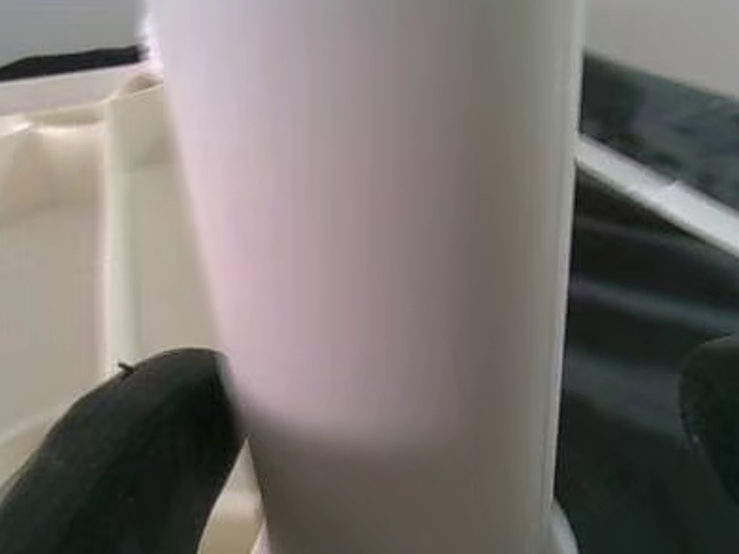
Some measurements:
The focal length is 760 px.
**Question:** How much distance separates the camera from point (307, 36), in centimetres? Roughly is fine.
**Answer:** 6cm

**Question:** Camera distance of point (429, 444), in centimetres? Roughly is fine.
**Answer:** 8cm

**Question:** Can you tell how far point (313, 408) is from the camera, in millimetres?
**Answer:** 77mm

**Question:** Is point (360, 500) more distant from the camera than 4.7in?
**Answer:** No

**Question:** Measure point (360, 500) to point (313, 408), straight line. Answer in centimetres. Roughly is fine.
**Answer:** 1cm

